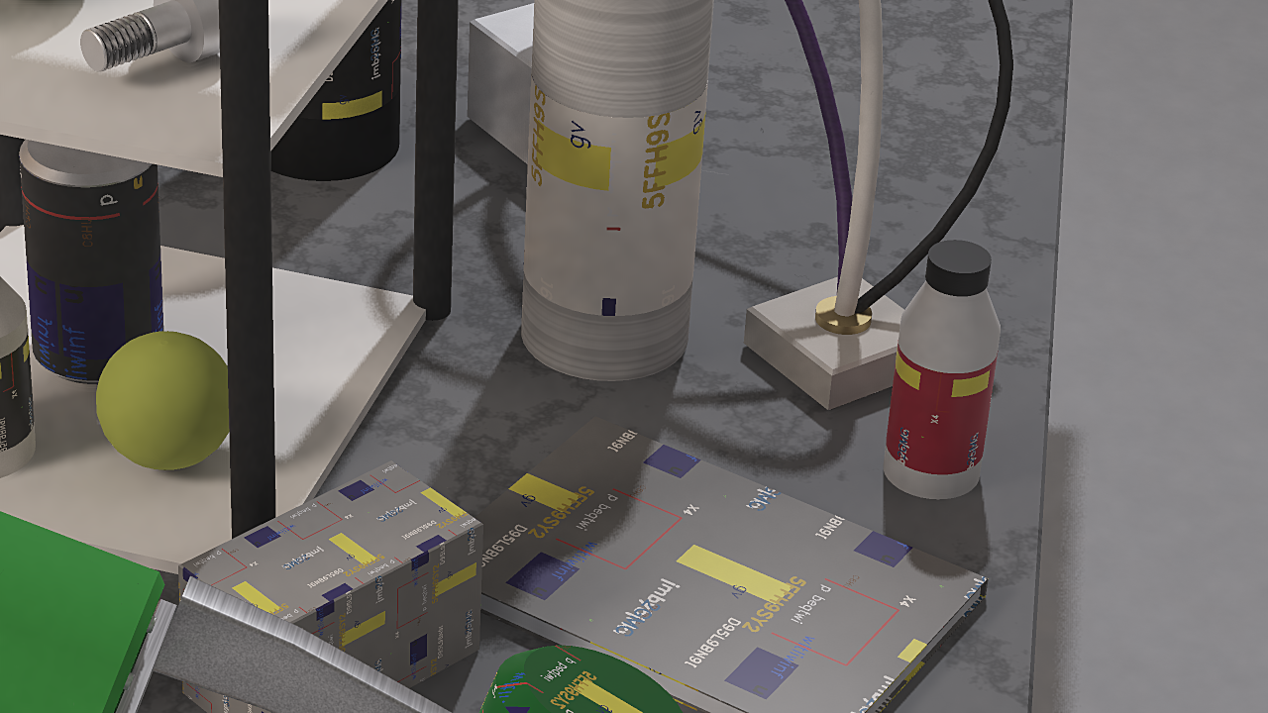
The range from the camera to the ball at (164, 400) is 4.7 feet.
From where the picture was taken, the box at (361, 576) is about 4.3 feet away.
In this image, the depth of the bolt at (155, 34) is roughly 4.4 feet.
